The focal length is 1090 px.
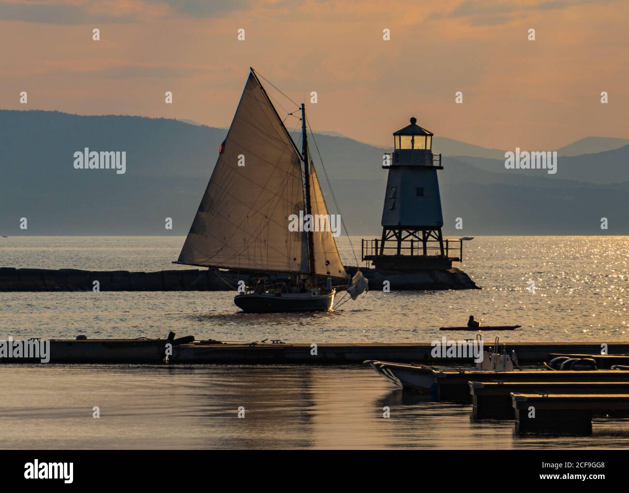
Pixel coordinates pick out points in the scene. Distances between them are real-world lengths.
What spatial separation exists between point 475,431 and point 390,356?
38.1 feet

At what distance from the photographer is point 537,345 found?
34219 millimetres

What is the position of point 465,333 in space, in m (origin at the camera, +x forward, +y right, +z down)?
(57.94, 8.04, 4.62)

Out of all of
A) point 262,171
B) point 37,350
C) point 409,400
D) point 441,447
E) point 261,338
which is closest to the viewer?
point 441,447

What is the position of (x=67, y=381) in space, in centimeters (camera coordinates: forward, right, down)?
(2986, -676, 369)

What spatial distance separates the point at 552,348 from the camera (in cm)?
3400

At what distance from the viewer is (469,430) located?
22.1 meters

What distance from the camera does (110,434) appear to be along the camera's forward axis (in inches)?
860

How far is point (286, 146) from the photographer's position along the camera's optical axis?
63.1 m

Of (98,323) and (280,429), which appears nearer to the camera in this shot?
(280,429)

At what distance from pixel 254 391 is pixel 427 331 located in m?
32.6

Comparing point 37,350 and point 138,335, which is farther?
point 138,335

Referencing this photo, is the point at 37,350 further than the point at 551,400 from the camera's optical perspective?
Yes

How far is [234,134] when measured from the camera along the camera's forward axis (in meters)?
63.1

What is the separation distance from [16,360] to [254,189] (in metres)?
30.1

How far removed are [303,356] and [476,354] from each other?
5.36 metres

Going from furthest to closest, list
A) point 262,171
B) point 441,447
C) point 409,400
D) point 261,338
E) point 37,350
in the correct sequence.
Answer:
point 262,171 → point 261,338 → point 37,350 → point 409,400 → point 441,447

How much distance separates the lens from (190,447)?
20.4m

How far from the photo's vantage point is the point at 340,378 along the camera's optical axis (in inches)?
1206

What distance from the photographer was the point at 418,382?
90.1 ft

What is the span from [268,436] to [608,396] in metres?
7.21

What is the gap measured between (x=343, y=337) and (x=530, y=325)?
17326 mm

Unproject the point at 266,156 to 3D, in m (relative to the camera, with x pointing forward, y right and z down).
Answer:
(62.81, -2.75, -5.17)
